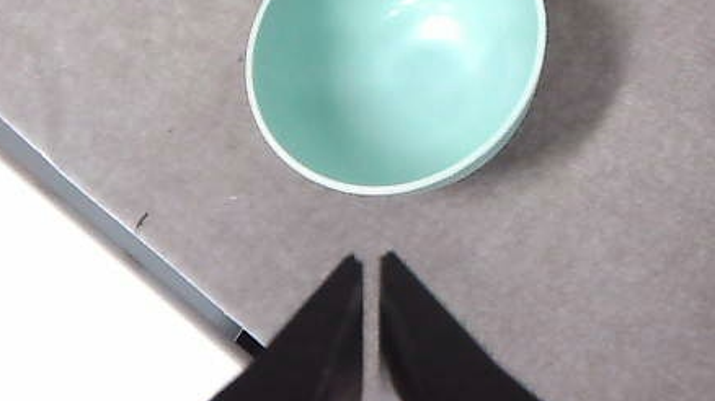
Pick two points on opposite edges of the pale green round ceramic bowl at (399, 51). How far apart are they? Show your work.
True size ≈ 11.4 cm
Edges: (247, 51), (544, 51)
Size in pixels = 544 - 247 = 297 px
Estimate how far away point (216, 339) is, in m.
0.33
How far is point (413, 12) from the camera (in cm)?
33.0
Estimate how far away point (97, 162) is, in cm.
37.7
